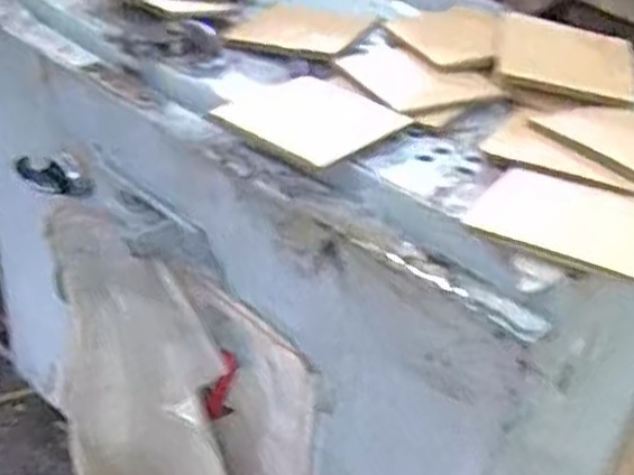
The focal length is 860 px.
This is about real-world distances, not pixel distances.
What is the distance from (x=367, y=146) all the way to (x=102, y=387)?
0.811ft

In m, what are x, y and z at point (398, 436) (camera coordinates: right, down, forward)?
(0.037, 0.090, 0.390)

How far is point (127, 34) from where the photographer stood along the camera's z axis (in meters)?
0.444

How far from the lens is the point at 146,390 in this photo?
525 millimetres

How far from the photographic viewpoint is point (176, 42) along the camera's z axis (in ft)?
1.463

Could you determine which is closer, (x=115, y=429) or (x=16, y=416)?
(x=115, y=429)

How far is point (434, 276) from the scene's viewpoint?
332mm

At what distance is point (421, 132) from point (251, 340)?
0.136 metres

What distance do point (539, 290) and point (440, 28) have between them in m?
0.212

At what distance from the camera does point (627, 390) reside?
19.67 inches

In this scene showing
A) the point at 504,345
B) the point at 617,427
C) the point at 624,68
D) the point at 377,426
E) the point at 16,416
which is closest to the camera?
the point at 504,345

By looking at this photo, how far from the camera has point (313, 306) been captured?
398mm

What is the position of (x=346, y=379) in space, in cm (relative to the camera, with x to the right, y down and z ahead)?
(1.4, 6.6, 40.3)

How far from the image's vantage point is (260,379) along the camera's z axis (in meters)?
0.449

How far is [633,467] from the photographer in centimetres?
56.4

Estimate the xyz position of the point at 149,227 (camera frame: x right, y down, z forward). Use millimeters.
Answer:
(-86, -5, 443)

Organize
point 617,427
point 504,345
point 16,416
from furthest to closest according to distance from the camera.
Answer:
point 16,416
point 617,427
point 504,345

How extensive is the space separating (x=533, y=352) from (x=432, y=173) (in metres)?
0.100

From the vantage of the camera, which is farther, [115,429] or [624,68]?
[115,429]

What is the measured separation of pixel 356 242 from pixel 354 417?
0.100m

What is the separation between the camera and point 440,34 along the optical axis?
479 millimetres

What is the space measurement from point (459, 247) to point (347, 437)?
139 mm

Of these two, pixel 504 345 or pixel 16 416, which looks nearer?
pixel 504 345
